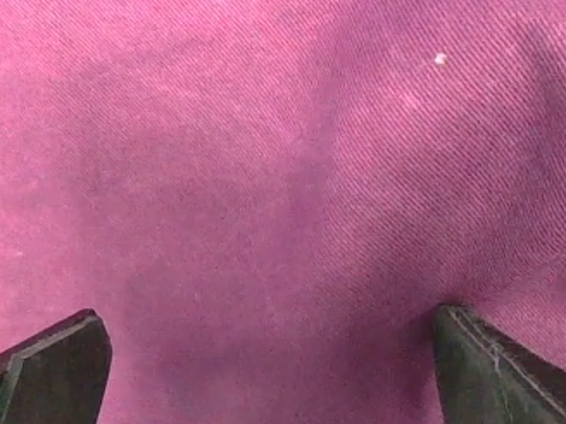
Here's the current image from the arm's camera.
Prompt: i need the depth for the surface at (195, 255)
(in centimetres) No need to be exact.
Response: 15 cm

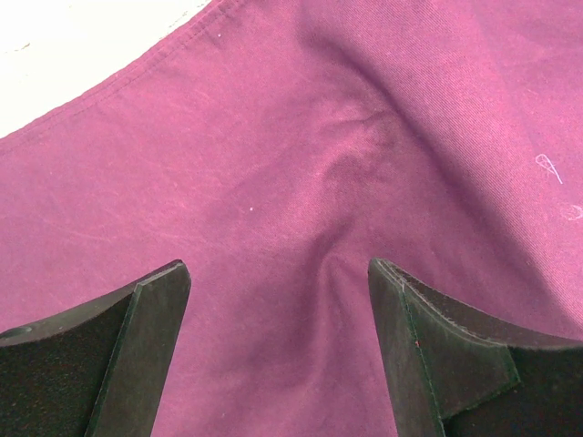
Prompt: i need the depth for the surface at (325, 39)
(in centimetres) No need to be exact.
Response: 20 cm

